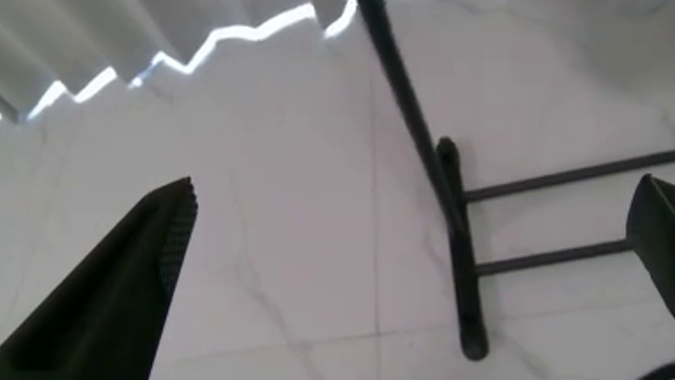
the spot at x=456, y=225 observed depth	0.88 m.
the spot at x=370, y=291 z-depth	0.94 m.
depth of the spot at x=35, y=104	1.56 m.
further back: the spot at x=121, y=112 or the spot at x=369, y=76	The spot at x=121, y=112.
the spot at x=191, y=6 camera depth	1.38 m.
